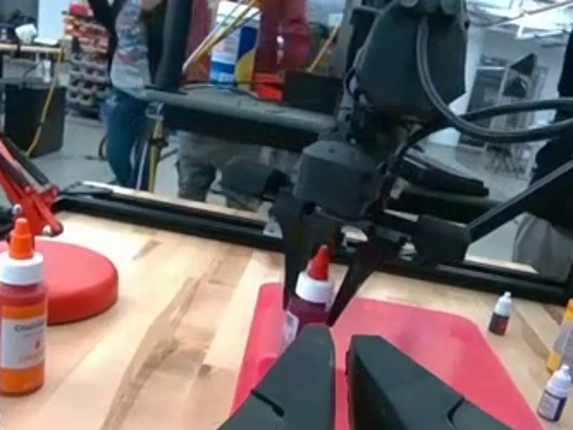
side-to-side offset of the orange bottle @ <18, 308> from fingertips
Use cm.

To be in line with the orange bottle @ <18, 308>, the fingertips should slide 19.2 cm left.

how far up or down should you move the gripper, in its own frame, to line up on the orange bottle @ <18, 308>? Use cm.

The up/down move of the end effector in its own frame that lines it up with the orange bottle @ <18, 308> is 10.1 cm down.

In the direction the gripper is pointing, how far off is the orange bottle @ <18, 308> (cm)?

Moving straight along its axis, the tool tip reaches the level of the orange bottle @ <18, 308> after 23.0 cm.

